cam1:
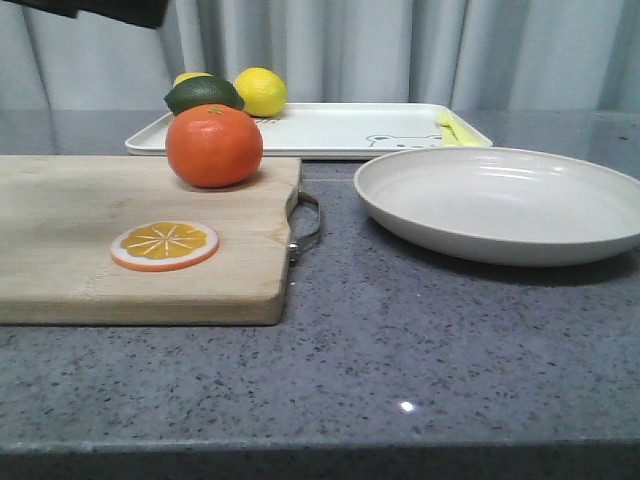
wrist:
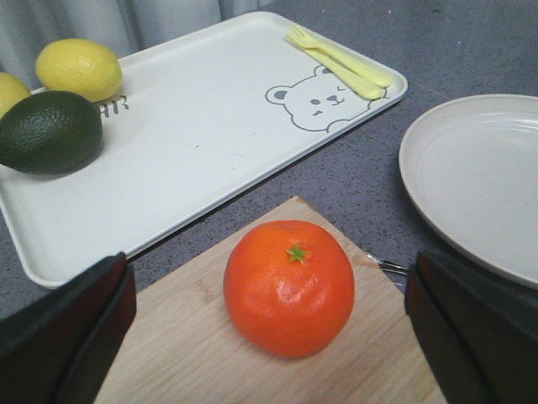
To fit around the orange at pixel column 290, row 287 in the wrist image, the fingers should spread 6.9 cm.
